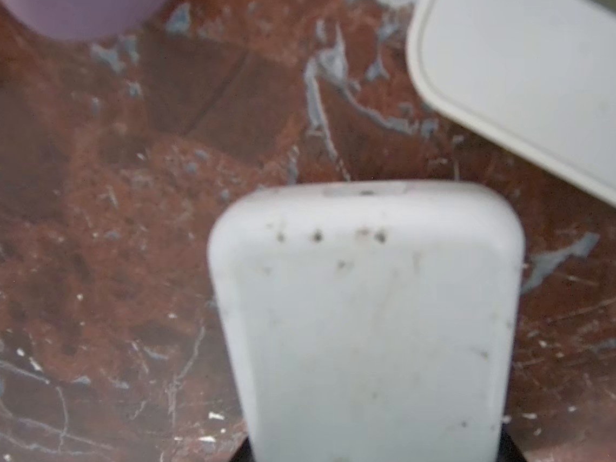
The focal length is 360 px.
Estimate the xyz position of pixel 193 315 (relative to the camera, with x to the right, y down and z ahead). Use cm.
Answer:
(-2.8, 2.1, 10.3)

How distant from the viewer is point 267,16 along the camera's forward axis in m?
0.069

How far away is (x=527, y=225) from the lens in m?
0.064

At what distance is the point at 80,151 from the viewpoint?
95 millimetres

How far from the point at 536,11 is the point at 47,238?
0.389 feet

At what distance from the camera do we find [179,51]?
7.7 centimetres

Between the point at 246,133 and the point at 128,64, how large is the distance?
2.6cm

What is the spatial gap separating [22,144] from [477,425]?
4.56 inches

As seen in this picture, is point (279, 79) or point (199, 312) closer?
point (279, 79)

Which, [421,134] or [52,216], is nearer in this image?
[421,134]

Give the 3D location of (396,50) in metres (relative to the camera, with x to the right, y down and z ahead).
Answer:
(0.016, -0.029, 0.063)

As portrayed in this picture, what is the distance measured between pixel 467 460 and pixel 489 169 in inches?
2.16

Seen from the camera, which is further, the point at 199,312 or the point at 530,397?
the point at 199,312

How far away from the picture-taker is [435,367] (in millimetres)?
62

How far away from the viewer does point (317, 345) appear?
0.214 feet

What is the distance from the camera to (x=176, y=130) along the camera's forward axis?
0.084 meters

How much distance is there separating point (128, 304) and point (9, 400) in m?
0.074

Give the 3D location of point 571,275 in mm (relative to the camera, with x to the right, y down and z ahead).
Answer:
(53, 8, 64)

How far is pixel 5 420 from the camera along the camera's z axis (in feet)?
0.501

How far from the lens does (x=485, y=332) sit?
58 mm

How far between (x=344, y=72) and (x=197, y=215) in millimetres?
45
